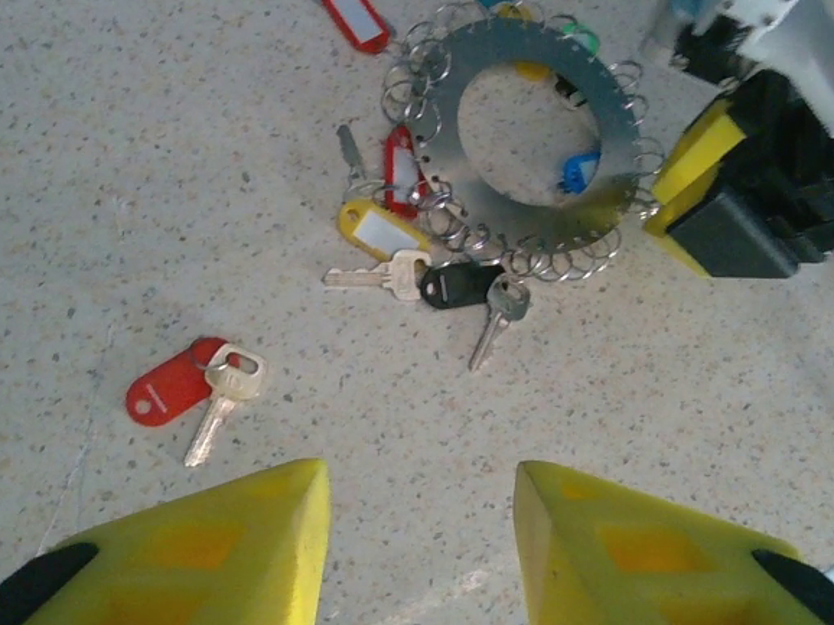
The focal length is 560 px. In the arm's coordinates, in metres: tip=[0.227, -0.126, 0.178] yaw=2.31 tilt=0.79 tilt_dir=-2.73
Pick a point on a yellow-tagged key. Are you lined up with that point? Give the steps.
Yellow-tagged key: at (377, 231)
Where the gripper would land if it went straight down: (304, 454)
Gap right in the picture ≈ 0.029 m
Gap up in the picture ≈ 0.105 m
Picture right, in the arm's axes = (cos(yaw), sin(yaw)) = (cos(2.31), sin(2.31)) = (-0.674, 0.739)
Picture up, in the arm's axes = (-sin(yaw), cos(yaw)) = (-0.739, -0.674)
Move = gap right × picture right + gap up × picture up = 0.029 × (-0.674, 0.739) + 0.105 × (-0.739, -0.674) = (-0.097, -0.049) m
Target = tip + move = (0.227, -0.126) + (-0.097, -0.049) = (0.130, -0.175) m
Length of the move = √((-0.097)² + (-0.049)²) = 0.109 m
Lined up (within 0.02 m)? 0.109 ≥ 0.02, so no
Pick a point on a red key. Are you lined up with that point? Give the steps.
Red key: at (403, 173)
Where the gripper would land if it went straight down: (304, 454)
Gap right in the picture ≈ 0.042 m
Gap up in the picture ≈ 0.138 m
Picture right, in the arm's axes = (cos(yaw), sin(yaw)) = (cos(2.31), sin(2.31)) = (-0.674, 0.739)
Picture up, in the arm's axes = (-sin(yaw), cos(yaw)) = (-0.739, -0.674)
Move = gap right × picture right + gap up × picture up = 0.042 × (-0.674, 0.739) + 0.138 × (-0.739, -0.674) = (-0.130, -0.062) m
Target = tip + move = (0.227, -0.126) + (-0.130, -0.062) = (0.097, -0.188) m
Length of the move = √((-0.130)² + (-0.062)²) = 0.144 m
Lined up (within 0.02 m)? 0.144 ≥ 0.02, so no
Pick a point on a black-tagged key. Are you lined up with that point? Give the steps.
Black-tagged key: at (450, 286)
Where the gripper would land if it went straight down: (304, 454)
Gap right in the picture ≈ 0.066 m
Gap up in the picture ≈ 0.080 m
Picture right, in the arm's axes = (cos(yaw), sin(yaw)) = (cos(2.31), sin(2.31)) = (-0.674, 0.739)
Picture up, in the arm's axes = (-sin(yaw), cos(yaw)) = (-0.739, -0.674)
Move = gap right × picture right + gap up × picture up = 0.066 × (-0.674, 0.739) + 0.080 × (-0.739, -0.674) = (-0.104, -0.005) m
Target = tip + move = (0.227, -0.126) + (-0.104, -0.005) = (0.123, -0.131) m
Length of the move = √((-0.104)² + (-0.005)²) = 0.104 m
Lined up (within 0.02 m)? 0.104 ≥ 0.02, so no
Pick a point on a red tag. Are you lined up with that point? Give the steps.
Red tag: at (345, 0)
Where the gripper would land if it went straight down: (304, 454)
Gap right in the picture ≈ 0.007 m
Gap up in the picture ≈ 0.233 m
Picture right, in the arm's axes = (cos(yaw), sin(yaw)) = (cos(2.31), sin(2.31)) = (-0.674, 0.739)
Picture up, in the arm's axes = (-sin(yaw), cos(yaw)) = (-0.739, -0.674)
Move = gap right × picture right + gap up × picture up = 0.007 × (-0.674, 0.739) + 0.233 × (-0.739, -0.674) = (-0.177, -0.152) m
Target = tip + move = (0.227, -0.126) + (-0.177, -0.152) = (0.050, -0.278) m
Length of the move = √((-0.177)² + (-0.152)²) = 0.233 m
Lined up (within 0.02 m)? 0.233 ≥ 0.02, so no
